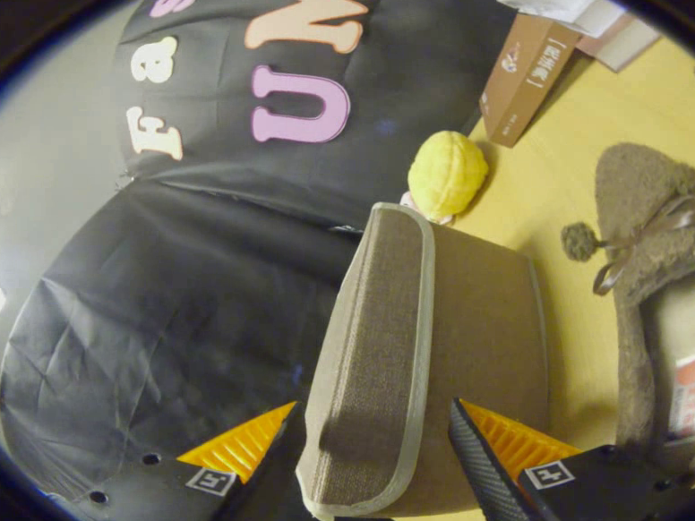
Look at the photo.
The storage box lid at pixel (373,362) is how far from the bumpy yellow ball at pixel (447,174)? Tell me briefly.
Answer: Straight line: 368 mm.
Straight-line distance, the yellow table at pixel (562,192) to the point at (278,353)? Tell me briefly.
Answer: Straight line: 752 mm.
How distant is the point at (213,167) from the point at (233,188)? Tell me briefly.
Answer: Roughly 137 mm.
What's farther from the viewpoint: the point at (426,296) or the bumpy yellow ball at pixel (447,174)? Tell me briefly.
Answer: The bumpy yellow ball at pixel (447,174) is the farther one.
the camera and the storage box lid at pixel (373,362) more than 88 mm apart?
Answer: Yes
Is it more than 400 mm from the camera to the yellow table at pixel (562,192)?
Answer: No
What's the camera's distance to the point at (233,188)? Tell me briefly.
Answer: I'd estimate 1133 mm.
